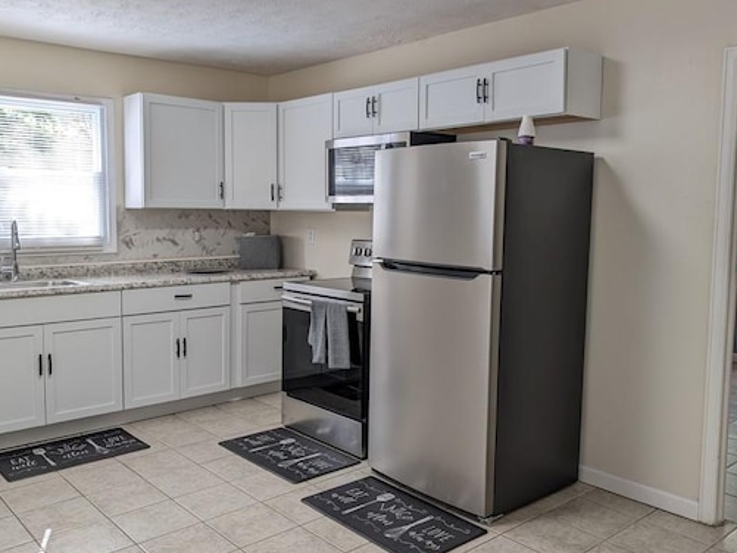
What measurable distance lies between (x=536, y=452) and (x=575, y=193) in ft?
4.02

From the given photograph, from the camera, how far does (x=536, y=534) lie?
113 inches

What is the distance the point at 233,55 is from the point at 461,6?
1.83m

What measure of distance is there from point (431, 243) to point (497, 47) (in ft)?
4.44

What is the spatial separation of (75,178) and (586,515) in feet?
12.0

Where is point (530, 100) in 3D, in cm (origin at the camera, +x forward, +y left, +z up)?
(322, -78, 85)

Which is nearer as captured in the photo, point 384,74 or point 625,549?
point 625,549

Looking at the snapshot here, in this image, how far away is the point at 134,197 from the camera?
4485 millimetres

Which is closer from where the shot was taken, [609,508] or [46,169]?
[609,508]

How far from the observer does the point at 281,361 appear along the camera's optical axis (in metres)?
4.52

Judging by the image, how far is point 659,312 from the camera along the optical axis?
312 centimetres

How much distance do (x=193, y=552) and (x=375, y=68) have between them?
10.3 feet

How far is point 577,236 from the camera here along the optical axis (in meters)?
3.21

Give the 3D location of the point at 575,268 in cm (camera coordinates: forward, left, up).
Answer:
(323, -100, 4)

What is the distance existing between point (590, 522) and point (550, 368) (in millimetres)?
686

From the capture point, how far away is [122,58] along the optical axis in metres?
4.51

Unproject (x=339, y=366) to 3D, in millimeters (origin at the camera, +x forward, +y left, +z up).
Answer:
(3653, 163, -494)

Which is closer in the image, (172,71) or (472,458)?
(472,458)

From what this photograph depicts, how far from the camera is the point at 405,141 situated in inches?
146

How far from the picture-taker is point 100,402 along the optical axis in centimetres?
398

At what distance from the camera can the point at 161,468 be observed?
349 cm

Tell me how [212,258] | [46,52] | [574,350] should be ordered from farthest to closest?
[212,258] → [46,52] → [574,350]

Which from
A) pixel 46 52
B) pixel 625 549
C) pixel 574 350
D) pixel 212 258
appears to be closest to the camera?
pixel 625 549
